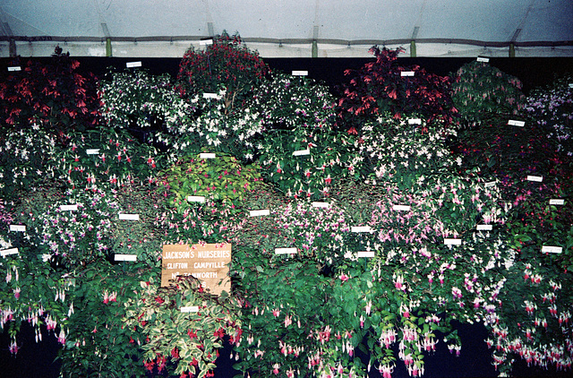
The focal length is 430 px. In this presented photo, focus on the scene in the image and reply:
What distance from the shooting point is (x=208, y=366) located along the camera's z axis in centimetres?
335

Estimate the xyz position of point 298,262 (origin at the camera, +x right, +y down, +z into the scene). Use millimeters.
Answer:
(109, 656, 3838)

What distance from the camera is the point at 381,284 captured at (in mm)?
3574

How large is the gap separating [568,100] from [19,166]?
615cm

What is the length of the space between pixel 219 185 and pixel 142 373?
5.84 feet

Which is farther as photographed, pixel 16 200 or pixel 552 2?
pixel 552 2

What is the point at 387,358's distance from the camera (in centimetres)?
349

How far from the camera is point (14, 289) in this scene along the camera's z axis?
3713 millimetres

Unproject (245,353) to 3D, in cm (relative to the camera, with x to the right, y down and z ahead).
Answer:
(-34, 139, 361)

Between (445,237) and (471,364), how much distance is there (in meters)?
1.30

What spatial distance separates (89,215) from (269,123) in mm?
2281

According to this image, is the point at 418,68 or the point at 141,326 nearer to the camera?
the point at 141,326

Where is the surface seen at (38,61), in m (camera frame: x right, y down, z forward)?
(-2.88, -1.48, 4.97)

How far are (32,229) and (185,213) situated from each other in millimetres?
1524

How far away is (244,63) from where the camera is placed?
5.18 metres

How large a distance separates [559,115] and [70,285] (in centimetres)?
546

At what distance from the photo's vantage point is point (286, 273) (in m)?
3.60

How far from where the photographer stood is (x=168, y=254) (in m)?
3.88

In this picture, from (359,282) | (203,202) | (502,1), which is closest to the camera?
(359,282)

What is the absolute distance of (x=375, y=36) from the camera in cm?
621

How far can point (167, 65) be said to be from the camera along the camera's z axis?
19.4ft

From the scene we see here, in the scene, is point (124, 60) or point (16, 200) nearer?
point (16, 200)

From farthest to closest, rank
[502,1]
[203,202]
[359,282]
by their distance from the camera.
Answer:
[502,1]
[203,202]
[359,282]
